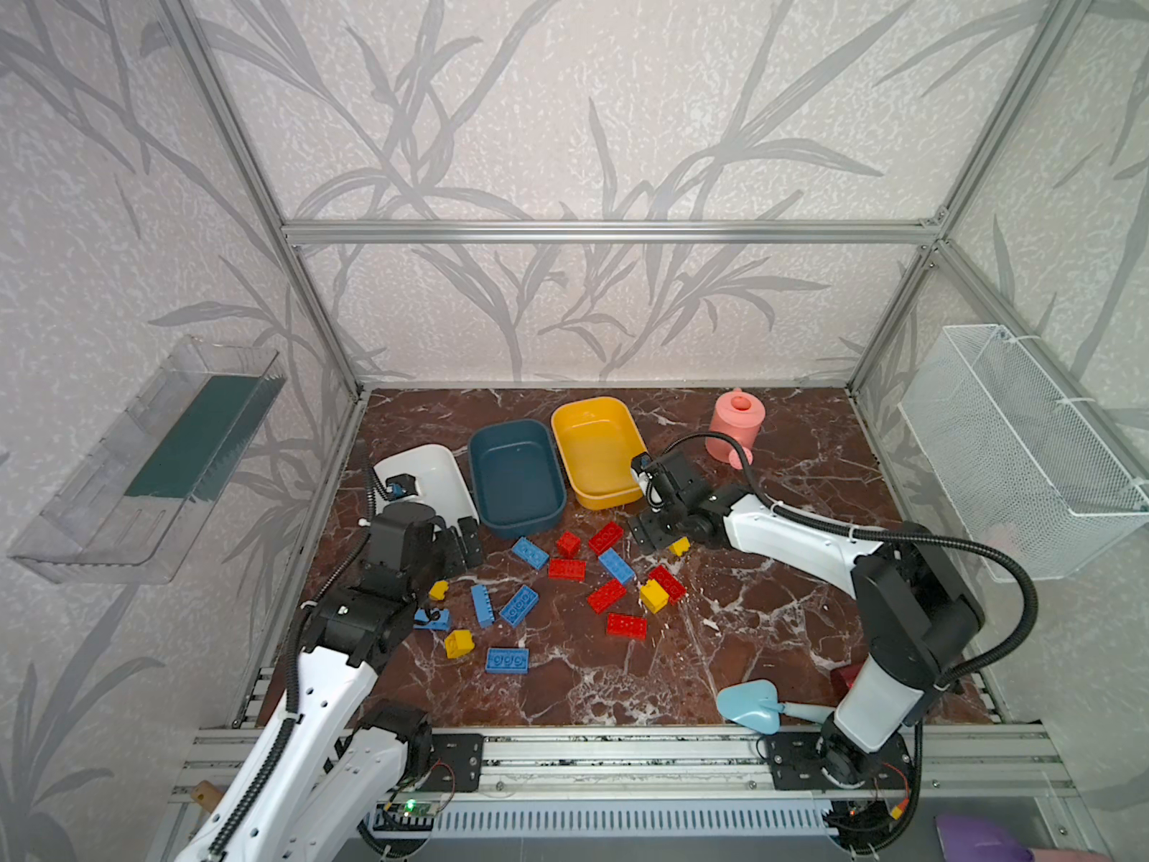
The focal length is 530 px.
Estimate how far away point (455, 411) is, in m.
1.188
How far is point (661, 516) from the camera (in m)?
0.817
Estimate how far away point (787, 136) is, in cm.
86.2
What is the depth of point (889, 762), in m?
0.744
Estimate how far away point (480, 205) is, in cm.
94.5
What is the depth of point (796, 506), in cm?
103.1
